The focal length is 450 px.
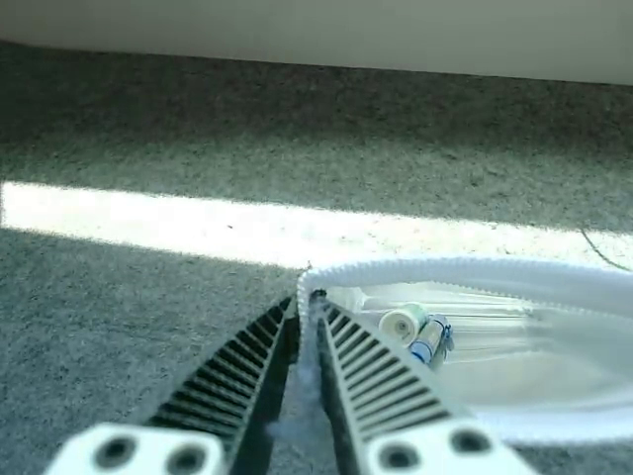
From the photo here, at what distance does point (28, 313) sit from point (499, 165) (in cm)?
31.4

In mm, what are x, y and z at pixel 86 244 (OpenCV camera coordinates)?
(-145, 5, 280)

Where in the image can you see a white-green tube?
(402, 324)

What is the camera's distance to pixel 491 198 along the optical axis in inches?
11.81

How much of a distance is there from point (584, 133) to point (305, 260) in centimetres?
22.3

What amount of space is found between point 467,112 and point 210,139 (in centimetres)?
18.7

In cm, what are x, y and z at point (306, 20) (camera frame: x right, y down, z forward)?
(-1.0, -16.5, 34.1)

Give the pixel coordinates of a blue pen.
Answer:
[432, 341]

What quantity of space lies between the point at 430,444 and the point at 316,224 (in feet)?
0.723

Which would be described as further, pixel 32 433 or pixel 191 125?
pixel 191 125

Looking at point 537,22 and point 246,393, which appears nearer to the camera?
point 246,393

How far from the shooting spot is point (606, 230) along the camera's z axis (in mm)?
292

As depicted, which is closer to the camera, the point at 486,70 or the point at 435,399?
the point at 435,399

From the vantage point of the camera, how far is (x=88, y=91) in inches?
12.89

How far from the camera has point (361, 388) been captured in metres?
0.095

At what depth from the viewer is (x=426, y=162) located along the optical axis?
31.0 cm

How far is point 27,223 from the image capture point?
0.285m

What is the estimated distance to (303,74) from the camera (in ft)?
1.109

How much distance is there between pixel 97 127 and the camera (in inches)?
12.42
